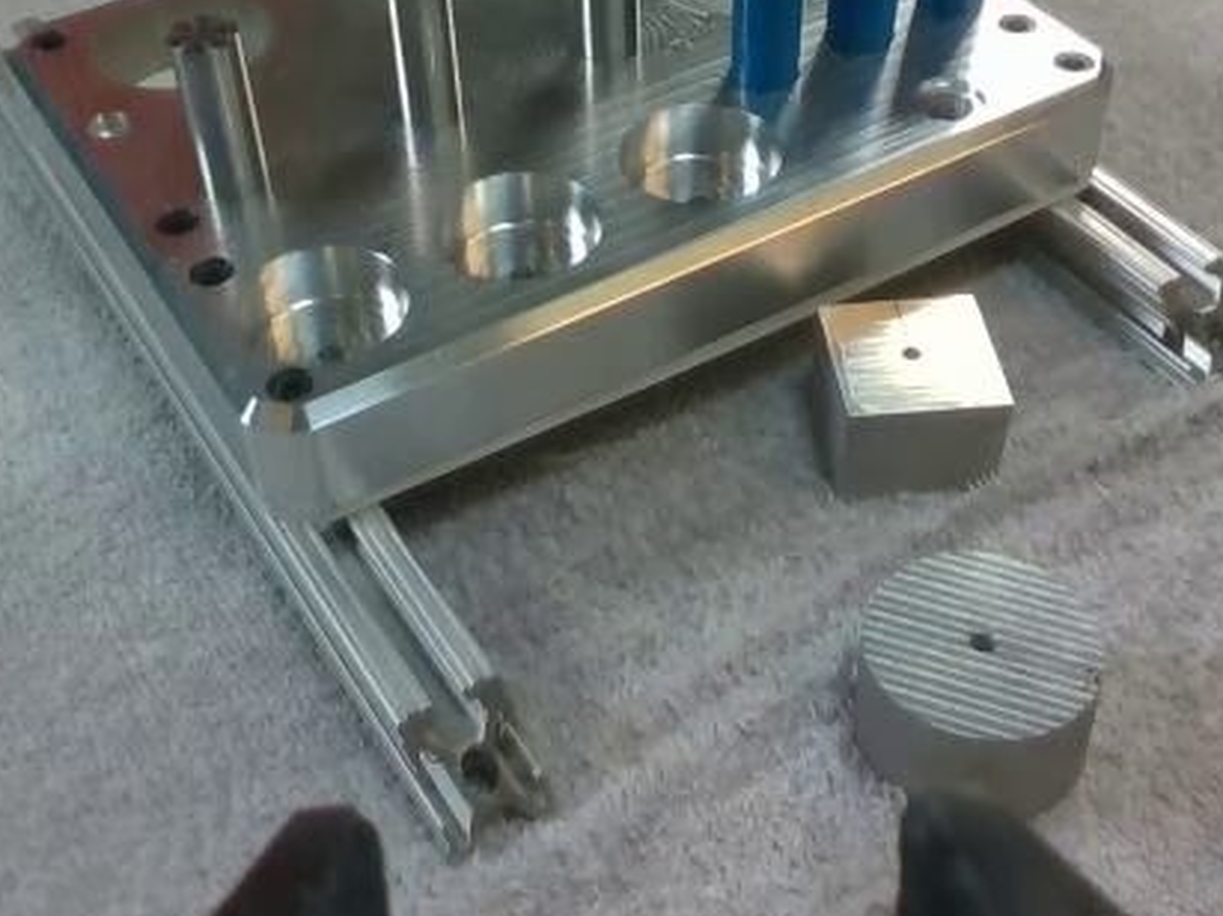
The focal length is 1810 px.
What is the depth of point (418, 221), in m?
0.438
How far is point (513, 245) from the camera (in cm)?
43.4
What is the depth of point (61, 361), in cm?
49.1
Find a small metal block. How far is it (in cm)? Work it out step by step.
Location: (915, 394)
Edges: (816, 403), (1006, 387)
Size in the image = √((1006 - 816)² + (403 - 387)²) = 191 px
Actual size ≈ 4.5 cm
Depth = focal length · actual size / size in the image = 1810 · 4.5 / 191 = 42.6 cm
